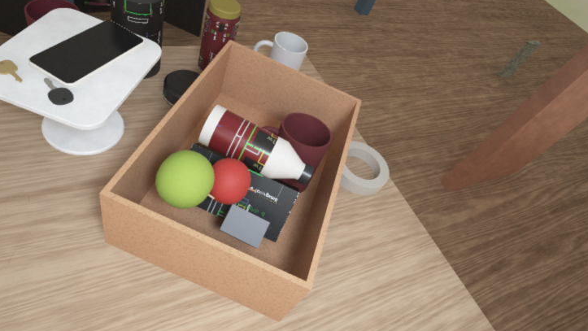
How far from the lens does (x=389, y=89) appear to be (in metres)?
2.128

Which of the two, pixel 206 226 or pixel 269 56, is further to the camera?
pixel 269 56

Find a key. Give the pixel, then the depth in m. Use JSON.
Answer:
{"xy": [58, 94], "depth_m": 0.445}

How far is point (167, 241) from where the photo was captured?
43.7 centimetres

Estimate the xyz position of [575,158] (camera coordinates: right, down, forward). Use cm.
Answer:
(165.8, -3.7, 231.0)

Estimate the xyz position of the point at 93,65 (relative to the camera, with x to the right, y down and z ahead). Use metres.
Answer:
(-0.268, -0.134, 0.488)

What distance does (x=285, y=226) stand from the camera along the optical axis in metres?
0.601

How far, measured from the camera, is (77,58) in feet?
1.593

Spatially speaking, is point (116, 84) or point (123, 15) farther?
point (123, 15)

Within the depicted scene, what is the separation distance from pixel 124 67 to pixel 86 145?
0.145 metres

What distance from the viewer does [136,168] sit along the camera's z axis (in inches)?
18.20

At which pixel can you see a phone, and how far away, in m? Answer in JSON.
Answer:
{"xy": [86, 54], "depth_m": 0.497}

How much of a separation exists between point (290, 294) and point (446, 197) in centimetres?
145.6

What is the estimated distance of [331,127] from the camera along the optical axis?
2.395 ft

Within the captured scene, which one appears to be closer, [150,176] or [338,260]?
[150,176]

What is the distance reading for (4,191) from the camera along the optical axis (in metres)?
0.487

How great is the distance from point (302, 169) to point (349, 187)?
0.620 feet

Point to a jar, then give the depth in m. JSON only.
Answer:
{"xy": [218, 28], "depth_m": 0.687}

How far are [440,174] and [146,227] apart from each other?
5.343 feet

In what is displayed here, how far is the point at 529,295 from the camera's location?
1520 millimetres
